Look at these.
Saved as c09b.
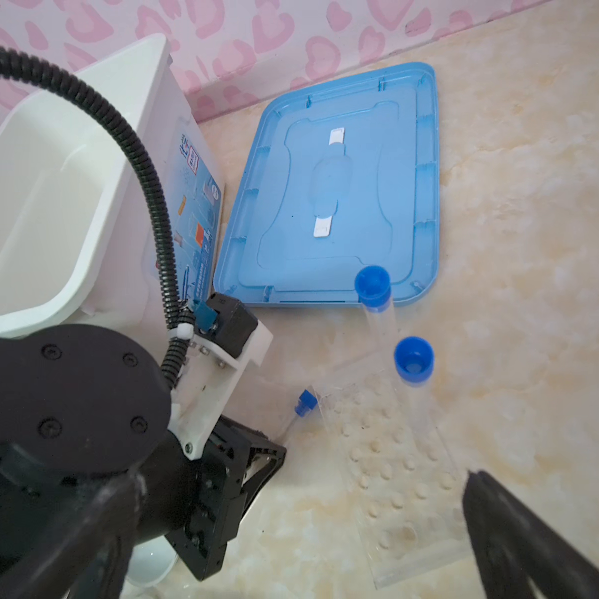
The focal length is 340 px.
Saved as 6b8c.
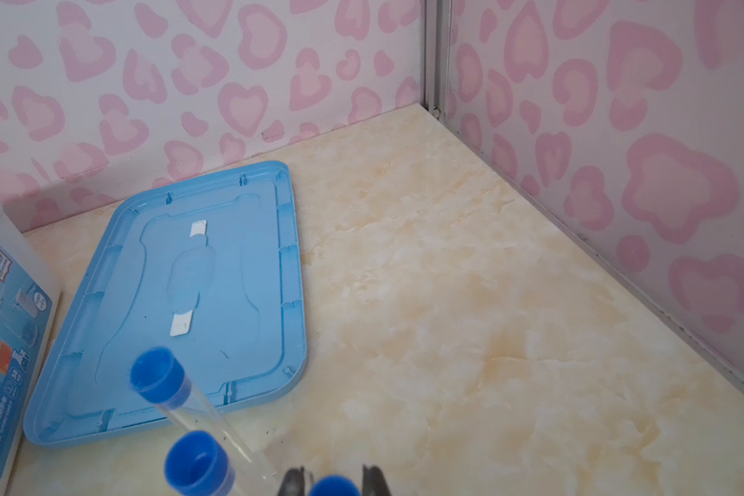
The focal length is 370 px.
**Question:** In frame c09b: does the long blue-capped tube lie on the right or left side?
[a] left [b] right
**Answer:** b

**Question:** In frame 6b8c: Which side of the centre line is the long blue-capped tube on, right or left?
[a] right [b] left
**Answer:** b

